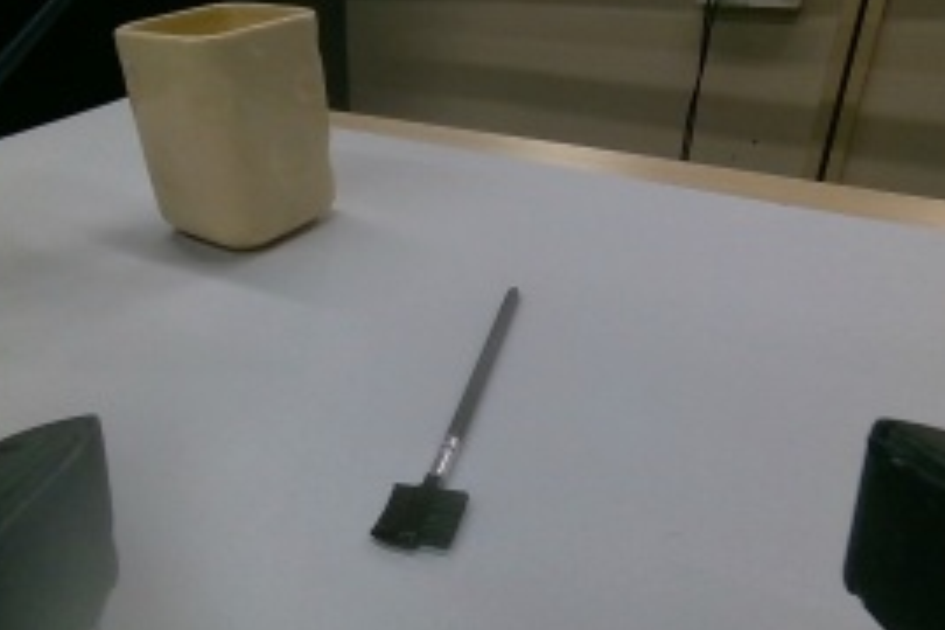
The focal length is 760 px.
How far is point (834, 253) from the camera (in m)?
0.366
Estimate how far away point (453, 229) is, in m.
0.420
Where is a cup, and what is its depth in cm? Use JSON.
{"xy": [222, 61], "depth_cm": 35.2}
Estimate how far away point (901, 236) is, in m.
0.379
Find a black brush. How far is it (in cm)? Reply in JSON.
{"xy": [418, 523], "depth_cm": 23.5}
